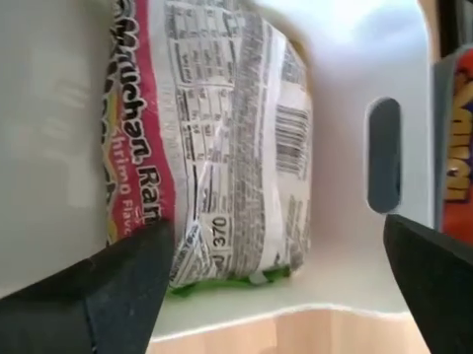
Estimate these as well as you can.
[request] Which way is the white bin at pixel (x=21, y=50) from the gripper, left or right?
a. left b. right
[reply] a. left
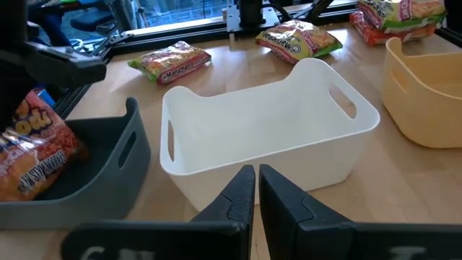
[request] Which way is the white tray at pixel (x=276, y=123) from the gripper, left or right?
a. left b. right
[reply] b. right
